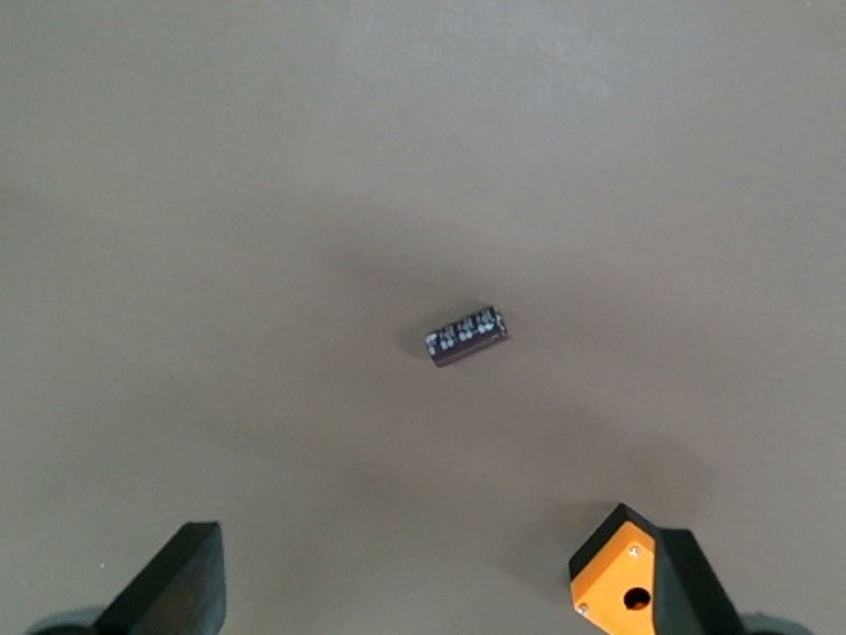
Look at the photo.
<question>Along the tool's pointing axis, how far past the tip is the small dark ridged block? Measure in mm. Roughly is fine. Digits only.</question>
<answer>420</answer>
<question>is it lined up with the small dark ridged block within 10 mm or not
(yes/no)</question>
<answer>No</answer>
